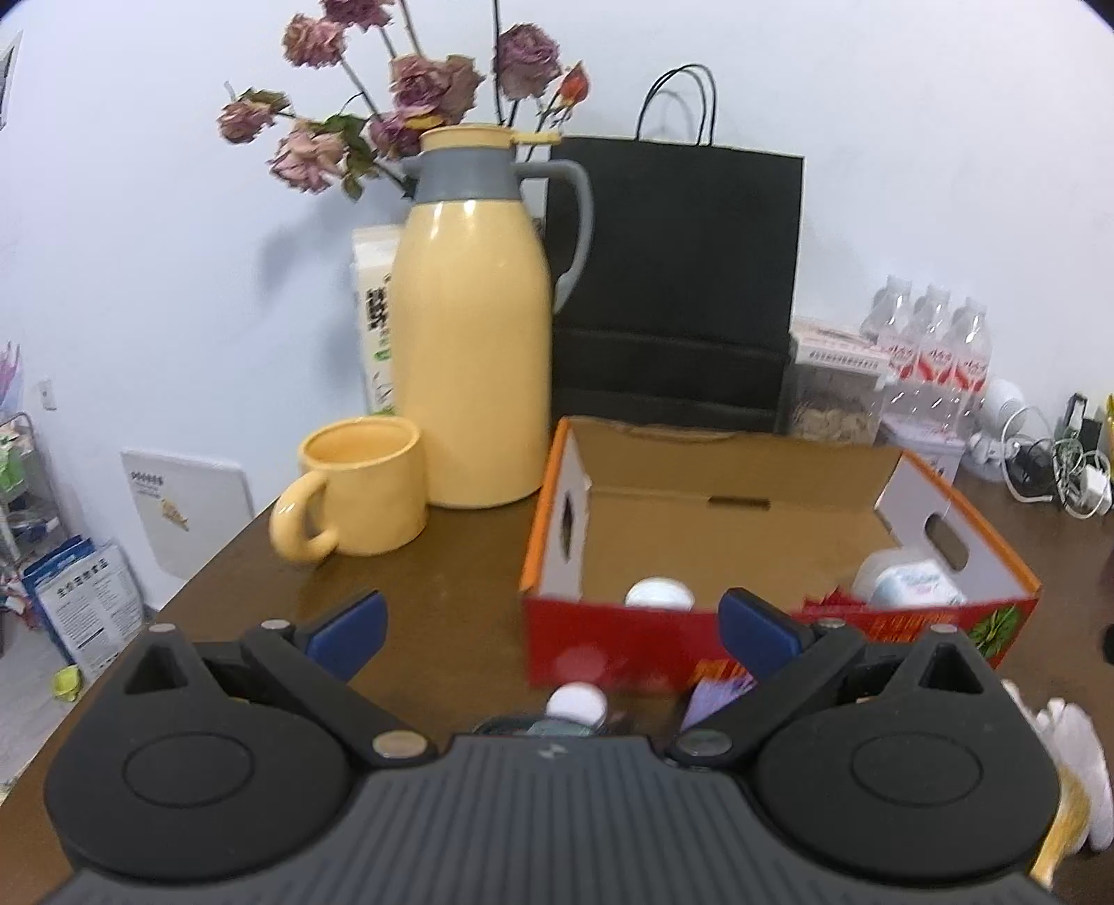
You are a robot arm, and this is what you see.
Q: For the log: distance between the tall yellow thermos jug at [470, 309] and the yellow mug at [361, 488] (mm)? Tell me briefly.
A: Around 150mm.
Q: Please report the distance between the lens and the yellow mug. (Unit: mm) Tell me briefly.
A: Close to 343mm.
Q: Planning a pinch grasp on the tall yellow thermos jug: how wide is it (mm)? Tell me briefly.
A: The tall yellow thermos jug: about 131mm.
